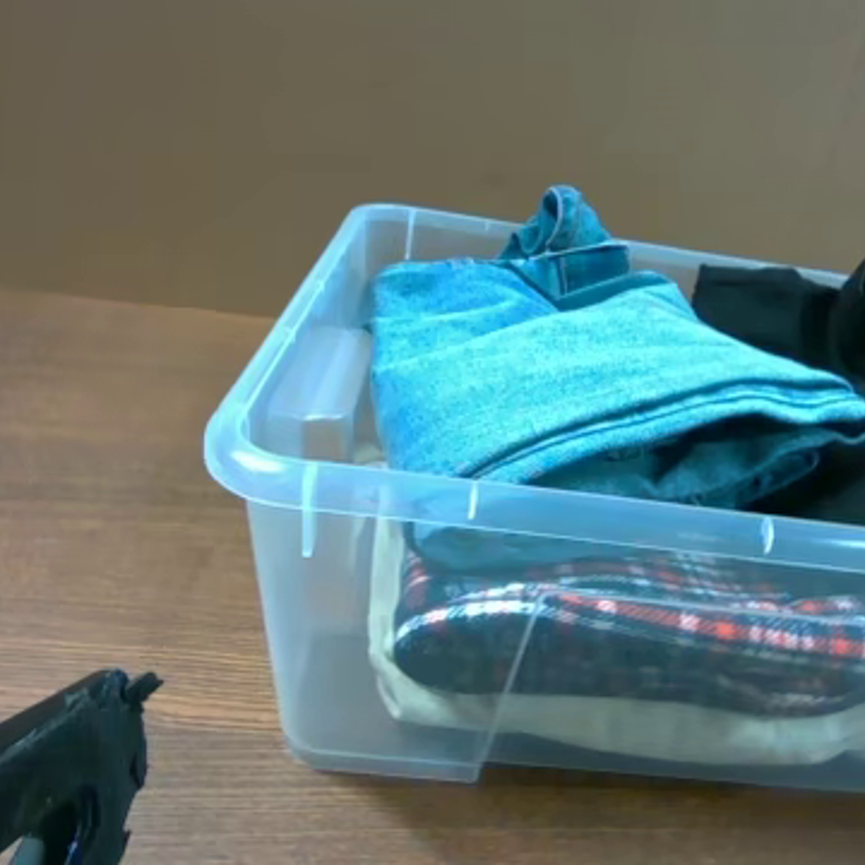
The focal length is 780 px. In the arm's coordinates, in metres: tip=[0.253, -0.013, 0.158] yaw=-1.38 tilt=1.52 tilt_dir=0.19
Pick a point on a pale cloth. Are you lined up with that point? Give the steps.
Pale cloth: pixel (597, 729)
Spot straight below the gripper: below the image
Gap right in the image: about 0.047 m
Gap up in the image: about 0.118 m
Image right, in the arm's axes = (cos(yaw), sin(yaw)) = (cos(-1.38), sin(-1.38)) = (0.190, -0.982)
Image up, in the arm's axes = (-sin(yaw), cos(yaw)) = (0.982, 0.190)
Move = gap right * image right + gap up * image up = 0.047 * (0.190, -0.982) + 0.118 * (0.982, 0.190) = (0.125, -0.024) m
Target = tip + move = (0.253, -0.013) + (0.125, -0.024) = (0.378, -0.037) m
Distance to move = sqrt(0.125^2 + (-0.024)^2) = 0.127 m
Lined up (within 0.02 m)? 0.127 >= 0.02, so no
